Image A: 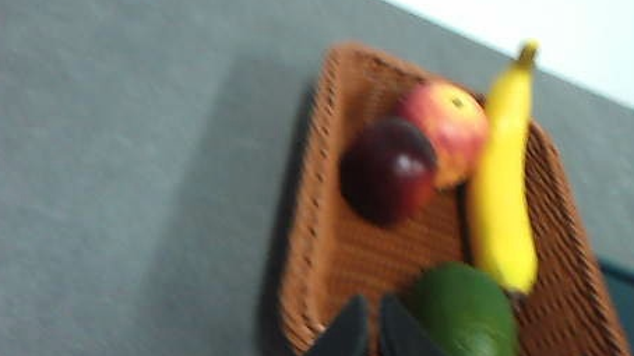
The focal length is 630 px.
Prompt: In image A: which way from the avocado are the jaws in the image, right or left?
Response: Left

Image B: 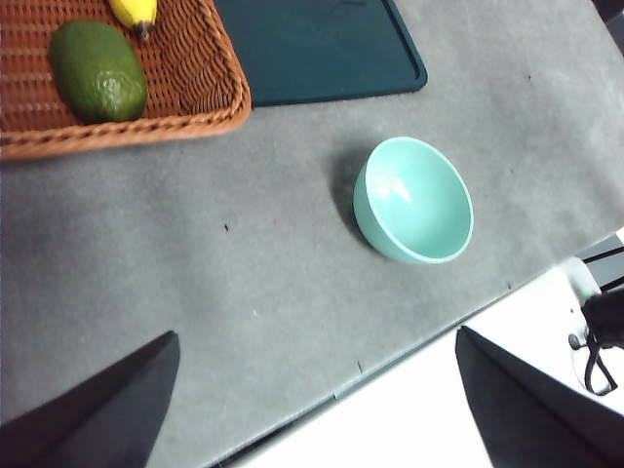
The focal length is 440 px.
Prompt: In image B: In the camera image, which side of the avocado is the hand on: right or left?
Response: Right

